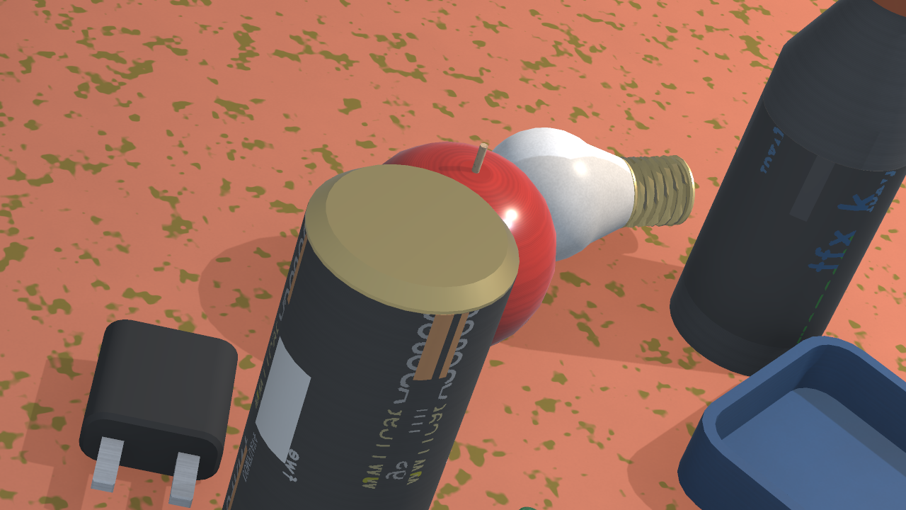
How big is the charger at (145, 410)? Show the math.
Real span ~ 4.0 cm
Opposite edges: (88, 399), (226, 427)
Apparent span = sqrt((226 - 88)**2 + (427 - 399)**2) = 141 px
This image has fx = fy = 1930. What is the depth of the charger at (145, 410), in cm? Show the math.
Distance = focal length * real span / apparent span = 1930 * 4.0 / 141 = 54.8 cm
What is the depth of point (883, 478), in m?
0.64
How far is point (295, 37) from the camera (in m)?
0.75
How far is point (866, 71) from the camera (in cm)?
59.8
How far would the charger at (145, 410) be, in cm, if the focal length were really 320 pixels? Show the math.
Distance = focal length * real span / apparent span = 320 * 4.0 / 141 = 9.1 cm
